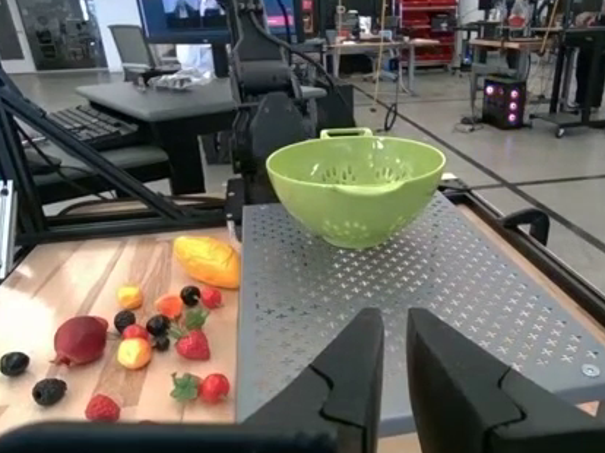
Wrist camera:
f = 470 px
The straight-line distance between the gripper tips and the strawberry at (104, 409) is 40.2 centimeters.
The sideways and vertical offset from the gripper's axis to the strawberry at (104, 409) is 22.8 centimeters to the left and 22.5 centimeters down.
